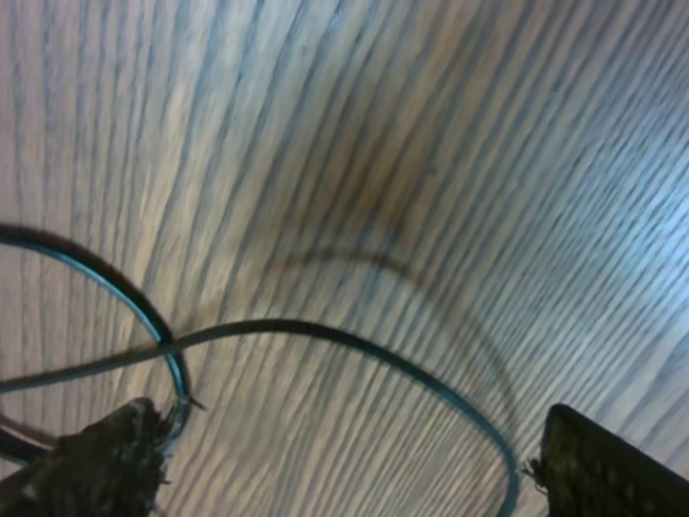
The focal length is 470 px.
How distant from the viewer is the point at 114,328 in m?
0.172

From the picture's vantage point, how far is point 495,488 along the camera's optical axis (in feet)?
0.585

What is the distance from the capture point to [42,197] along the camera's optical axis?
0.501ft

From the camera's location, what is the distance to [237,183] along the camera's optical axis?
14.1 centimetres

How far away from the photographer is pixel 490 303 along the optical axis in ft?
0.476

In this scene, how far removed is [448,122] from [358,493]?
0.491 ft

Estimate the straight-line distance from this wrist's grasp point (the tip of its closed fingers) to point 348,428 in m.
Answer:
0.086

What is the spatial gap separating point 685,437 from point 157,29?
8.27 inches

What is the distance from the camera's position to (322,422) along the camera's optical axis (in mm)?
177

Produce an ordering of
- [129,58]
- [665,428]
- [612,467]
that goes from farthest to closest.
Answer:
[665,428] > [129,58] > [612,467]

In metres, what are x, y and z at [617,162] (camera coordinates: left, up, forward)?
(-0.073, 0.026, 0.122)

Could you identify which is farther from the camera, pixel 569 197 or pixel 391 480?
pixel 391 480

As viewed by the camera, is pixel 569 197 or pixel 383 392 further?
pixel 383 392

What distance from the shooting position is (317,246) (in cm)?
14.6

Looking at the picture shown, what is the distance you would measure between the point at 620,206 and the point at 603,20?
0.158ft

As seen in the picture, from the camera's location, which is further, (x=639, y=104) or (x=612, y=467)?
(x=639, y=104)

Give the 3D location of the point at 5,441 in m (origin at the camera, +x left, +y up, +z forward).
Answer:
(0.147, -0.079, 0.205)

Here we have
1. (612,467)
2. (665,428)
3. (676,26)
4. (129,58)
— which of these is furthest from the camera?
(665,428)

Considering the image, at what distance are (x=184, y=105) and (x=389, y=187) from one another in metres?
0.063

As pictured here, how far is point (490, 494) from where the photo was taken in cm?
18.0

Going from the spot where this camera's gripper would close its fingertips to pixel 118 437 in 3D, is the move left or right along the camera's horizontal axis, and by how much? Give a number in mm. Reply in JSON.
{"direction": "left", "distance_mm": 40}

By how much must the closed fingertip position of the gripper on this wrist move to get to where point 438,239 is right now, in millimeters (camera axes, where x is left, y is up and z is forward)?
(-25, 40, 44)

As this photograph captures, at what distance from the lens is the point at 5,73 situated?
13.7 cm

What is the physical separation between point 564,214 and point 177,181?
0.377 feet

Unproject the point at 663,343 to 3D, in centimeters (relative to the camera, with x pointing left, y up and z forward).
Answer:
(-10.0, -2.7, 14.2)

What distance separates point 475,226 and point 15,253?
15.5cm

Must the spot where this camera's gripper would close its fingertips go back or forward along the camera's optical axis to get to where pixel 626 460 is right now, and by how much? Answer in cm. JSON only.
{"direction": "back", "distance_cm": 2.7}
